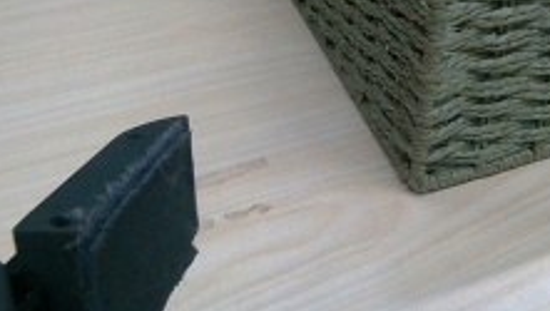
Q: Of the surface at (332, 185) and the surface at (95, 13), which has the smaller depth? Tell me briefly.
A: The closer one is the surface at (332, 185).
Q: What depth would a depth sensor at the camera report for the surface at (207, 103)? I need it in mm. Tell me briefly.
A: That's 291 millimetres.
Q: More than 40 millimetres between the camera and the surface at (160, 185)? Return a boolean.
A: True
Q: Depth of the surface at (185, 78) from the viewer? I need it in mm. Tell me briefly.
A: Maybe 309 millimetres.
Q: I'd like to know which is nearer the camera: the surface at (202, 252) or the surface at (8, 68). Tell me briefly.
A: The surface at (202, 252), I think.
